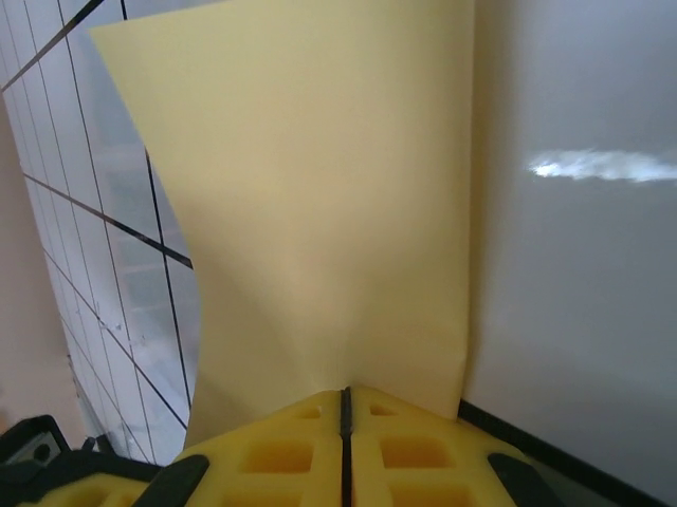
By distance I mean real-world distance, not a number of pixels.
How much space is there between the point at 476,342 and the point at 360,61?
0.168 ft

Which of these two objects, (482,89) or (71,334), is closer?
(482,89)

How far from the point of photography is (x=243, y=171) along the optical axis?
10.7 centimetres

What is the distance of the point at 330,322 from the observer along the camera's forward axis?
3.78 inches

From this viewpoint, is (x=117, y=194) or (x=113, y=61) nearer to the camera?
(x=113, y=61)

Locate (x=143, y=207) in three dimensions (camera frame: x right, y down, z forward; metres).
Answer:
(-0.087, -0.023, 0.186)

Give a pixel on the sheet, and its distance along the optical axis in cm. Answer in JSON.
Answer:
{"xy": [329, 211], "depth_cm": 8.7}

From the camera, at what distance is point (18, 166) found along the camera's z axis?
0.546 meters

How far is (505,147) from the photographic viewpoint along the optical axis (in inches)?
2.26

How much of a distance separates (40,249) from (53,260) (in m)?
0.109

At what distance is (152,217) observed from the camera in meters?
0.179

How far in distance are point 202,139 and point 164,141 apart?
0.026 meters

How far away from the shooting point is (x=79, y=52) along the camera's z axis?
206 millimetres

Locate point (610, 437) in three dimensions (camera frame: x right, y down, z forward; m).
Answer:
(0.037, 0.024, 0.056)

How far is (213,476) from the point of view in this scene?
0.192 feet

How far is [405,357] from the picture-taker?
0.264ft

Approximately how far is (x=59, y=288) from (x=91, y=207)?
0.341 m

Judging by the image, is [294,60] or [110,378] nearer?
[294,60]
